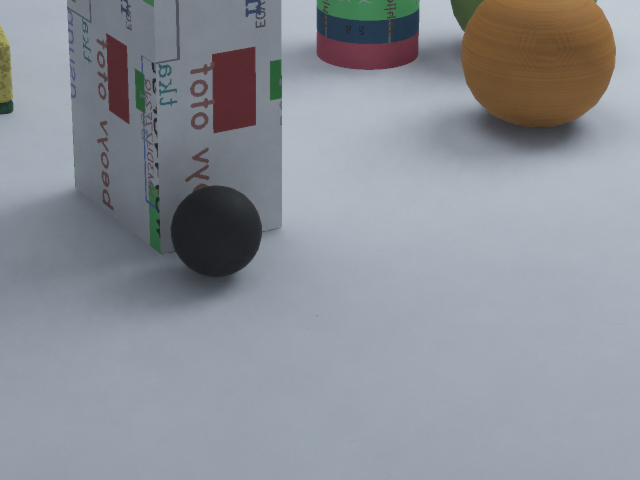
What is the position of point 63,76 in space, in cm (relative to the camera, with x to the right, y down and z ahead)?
(-14.2, -9.0, 117.7)

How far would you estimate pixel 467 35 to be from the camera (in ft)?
3.58

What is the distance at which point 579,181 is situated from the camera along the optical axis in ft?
3.40

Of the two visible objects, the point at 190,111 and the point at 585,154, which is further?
the point at 585,154

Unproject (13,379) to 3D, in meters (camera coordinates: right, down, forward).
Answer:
(-0.121, 0.055, 0.842)

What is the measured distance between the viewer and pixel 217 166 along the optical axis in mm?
952

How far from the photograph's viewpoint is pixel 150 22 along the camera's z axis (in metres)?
0.91

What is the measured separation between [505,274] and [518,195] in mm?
93

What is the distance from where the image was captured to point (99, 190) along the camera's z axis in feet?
3.28

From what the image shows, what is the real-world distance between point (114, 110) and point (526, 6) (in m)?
0.23

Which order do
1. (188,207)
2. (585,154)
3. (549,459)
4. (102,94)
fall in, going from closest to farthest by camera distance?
(549,459) → (188,207) → (102,94) → (585,154)

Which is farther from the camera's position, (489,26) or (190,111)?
(489,26)

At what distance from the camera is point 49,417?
0.81 m

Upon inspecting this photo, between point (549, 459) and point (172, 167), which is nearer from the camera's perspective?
point (549, 459)

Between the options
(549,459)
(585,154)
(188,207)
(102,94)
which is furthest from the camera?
(585,154)

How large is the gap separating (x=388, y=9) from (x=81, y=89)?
0.24m

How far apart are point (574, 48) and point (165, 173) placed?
241mm

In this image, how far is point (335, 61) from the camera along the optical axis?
119.5 centimetres

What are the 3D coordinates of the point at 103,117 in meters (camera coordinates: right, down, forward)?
(-0.099, -0.056, 0.979)

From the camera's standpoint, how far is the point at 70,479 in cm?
77.0

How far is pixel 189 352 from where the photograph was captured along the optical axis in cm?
86.5

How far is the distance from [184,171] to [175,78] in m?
0.04

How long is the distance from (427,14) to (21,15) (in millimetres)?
244
